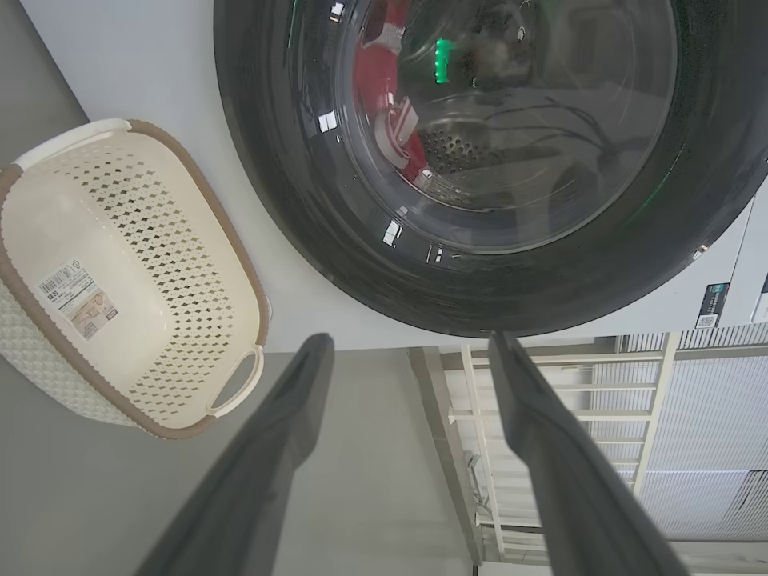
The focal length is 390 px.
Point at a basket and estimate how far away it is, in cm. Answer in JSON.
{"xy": [91, 266], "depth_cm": 43.7}
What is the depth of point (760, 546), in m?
2.306
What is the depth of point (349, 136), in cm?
41.1
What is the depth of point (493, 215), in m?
0.449
